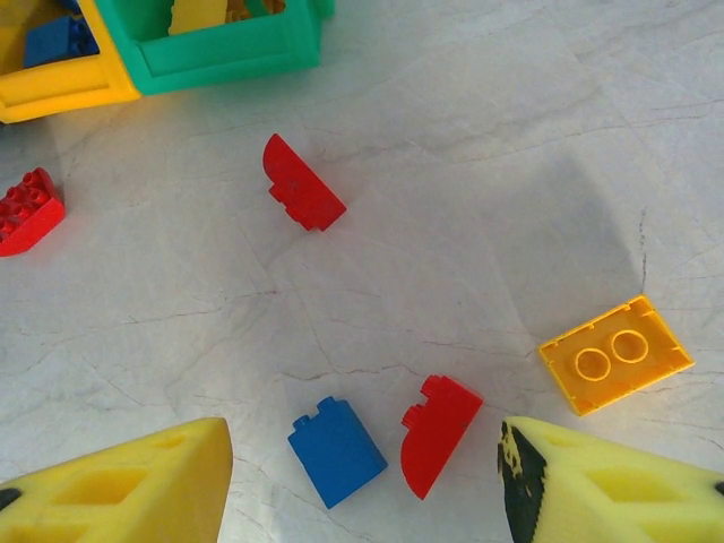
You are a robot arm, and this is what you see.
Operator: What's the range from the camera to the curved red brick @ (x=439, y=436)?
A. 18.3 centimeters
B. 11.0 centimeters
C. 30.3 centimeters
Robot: A
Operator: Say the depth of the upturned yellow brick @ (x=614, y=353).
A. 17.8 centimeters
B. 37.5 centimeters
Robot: A
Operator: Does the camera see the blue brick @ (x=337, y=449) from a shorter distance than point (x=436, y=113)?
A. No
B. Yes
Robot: B
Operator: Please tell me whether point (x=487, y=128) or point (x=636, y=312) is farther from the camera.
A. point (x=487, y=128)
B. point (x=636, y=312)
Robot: A
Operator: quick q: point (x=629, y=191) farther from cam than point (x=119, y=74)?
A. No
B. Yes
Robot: A
